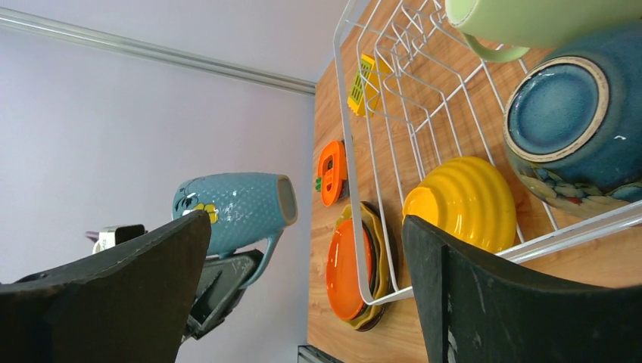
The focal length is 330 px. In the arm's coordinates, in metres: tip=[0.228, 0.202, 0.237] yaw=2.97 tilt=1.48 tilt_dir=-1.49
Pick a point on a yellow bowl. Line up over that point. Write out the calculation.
Yellow bowl: at (460, 200)
Where the gripper would land: (621, 252)
Offset right in the image ≈ -0.067 m
Offset up in the image ≈ 0.053 m
Image right, in the arm's axes = (cos(yaw), sin(yaw)) = (cos(2.97), sin(2.97)) = (-0.985, 0.171)
Image up, in the arm's axes = (-sin(yaw), cos(yaw)) = (-0.171, -0.985)
Move = offset right × image right + offset up × image up = -0.067 × (-0.985, 0.171) + 0.053 × (-0.171, -0.985) = (0.057, -0.064) m
Goal = tip + move = (0.228, 0.202) + (0.057, -0.064) = (0.285, 0.138) m
Length of the move = √(0.057² + (-0.064)²) = 0.086 m
Lined up before the move (within 0.02 m)? 0.086 ≥ 0.02, so no
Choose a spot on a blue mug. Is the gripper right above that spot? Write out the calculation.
Blue mug: at (246, 200)
Where the gripper would land: (621, 252)
Offset right in the image ≈ -0.150 m
Offset up in the image ≈ 0.061 m
Image right, in the arm's axes = (cos(yaw), sin(yaw)) = (cos(2.97), sin(2.97)) = (-0.985, 0.171)
Image up, in the arm's axes = (-sin(yaw), cos(yaw)) = (-0.171, -0.985)
Move = offset right × image right + offset up × image up = -0.150 × (-0.985, 0.171) + 0.061 × (-0.171, -0.985) = (0.137, -0.086) m
Goal = tip + move = (0.228, 0.202) + (0.137, -0.086) = (0.365, 0.116) m
Length of the move = √(0.137² + (-0.086)²) = 0.162 m
Lined up (within 0.02 m)? 0.162 ≥ 0.02, so no
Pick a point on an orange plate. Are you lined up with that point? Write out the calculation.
Orange plate: at (341, 283)
Where the gripper would land: (621, 252)
Offset right in the image ≈ -0.366 m
Offset up in the image ≈ 0.019 m (as if seen from straight overhead; perspective puts the point's pixel below the landing spot)
Image right, in the arm's axes = (cos(yaw), sin(yaw)) = (cos(2.97), sin(2.97)) = (-0.985, 0.171)
Image up, in the arm's axes = (-sin(yaw), cos(yaw)) = (-0.171, -0.985)
Move = offset right × image right + offset up × image up = -0.366 × (-0.985, 0.171) + 0.019 × (-0.171, -0.985) = (0.357, -0.081) m
Goal = tip + move = (0.228, 0.202) + (0.357, -0.081) = (0.585, 0.121) m
Length of the move = √(0.357² + (-0.081)²) = 0.366 m
Lined up (within 0.02 m)? 0.366 ≥ 0.02, so no
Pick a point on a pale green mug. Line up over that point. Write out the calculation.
Pale green mug: at (527, 24)
Where the gripper would land: (621, 252)
Offset right in the image ≈ 0.045 m (as if seen from straight overhead; perspective puts the point's pixel left of the landing spot)
Offset up in the image ≈ 0.130 m
Image right, in the arm's axes = (cos(yaw), sin(yaw)) = (cos(2.97), sin(2.97)) = (-0.985, 0.171)
Image up, in the arm's axes = (-sin(yaw), cos(yaw)) = (-0.171, -0.985)
Move = offset right × image right + offset up × image up = 0.045 × (-0.985, 0.171) + 0.130 × (-0.171, -0.985) = (-0.067, -0.120) m
Goal = tip + move = (0.228, 0.202) + (-0.067, -0.120) = (0.161, 0.082) m
Length of the move = √((-0.067)² + (-0.120)²) = 0.137 m
Lined up before the move (within 0.02 m)? 0.137 ≥ 0.02, so no
